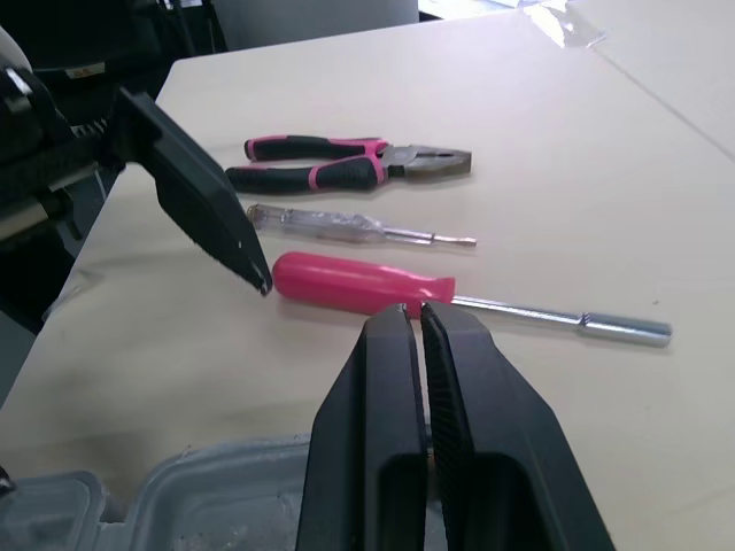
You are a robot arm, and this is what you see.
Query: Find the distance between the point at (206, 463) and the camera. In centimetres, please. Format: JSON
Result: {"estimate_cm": 15.1}
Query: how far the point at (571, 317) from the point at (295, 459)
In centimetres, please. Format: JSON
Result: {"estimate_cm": 13.6}
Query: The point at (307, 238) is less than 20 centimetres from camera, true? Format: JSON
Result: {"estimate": false}
